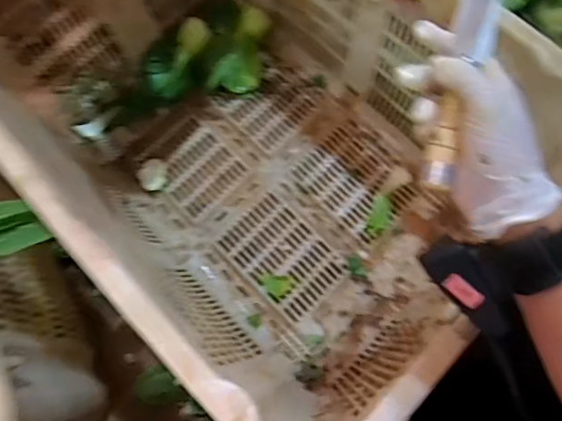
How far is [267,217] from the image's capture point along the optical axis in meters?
0.829

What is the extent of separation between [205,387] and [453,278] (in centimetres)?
22.3

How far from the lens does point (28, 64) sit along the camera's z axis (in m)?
0.737

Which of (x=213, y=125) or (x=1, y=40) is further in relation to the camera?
(x=213, y=125)

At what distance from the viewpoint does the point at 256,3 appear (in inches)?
33.95

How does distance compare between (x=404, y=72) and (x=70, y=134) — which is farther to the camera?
(x=70, y=134)

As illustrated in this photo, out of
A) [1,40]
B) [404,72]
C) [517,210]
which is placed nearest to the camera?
[517,210]

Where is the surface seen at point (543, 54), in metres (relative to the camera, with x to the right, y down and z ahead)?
(0.269, -0.160, 0.494)

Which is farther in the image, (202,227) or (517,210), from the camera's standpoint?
(202,227)

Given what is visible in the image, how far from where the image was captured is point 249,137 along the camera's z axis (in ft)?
2.839

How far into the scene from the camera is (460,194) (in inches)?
13.11

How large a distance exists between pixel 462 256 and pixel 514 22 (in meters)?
0.315

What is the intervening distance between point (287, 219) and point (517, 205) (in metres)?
0.542

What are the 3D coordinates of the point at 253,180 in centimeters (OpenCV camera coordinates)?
(-4.4, -5.2, 84.8)

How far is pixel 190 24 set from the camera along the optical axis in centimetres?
86.6

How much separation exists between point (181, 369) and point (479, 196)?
278mm

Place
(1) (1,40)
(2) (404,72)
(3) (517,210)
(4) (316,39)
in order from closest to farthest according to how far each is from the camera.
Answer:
1. (3) (517,210)
2. (2) (404,72)
3. (1) (1,40)
4. (4) (316,39)

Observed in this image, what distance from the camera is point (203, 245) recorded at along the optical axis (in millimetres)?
831

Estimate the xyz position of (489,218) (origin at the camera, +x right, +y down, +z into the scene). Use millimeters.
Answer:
(131, 5, 316)

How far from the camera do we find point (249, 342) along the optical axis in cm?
74.5

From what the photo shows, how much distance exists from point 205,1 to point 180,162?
29.4 centimetres

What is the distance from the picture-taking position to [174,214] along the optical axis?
84.1 centimetres

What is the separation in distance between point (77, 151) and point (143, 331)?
44.4cm
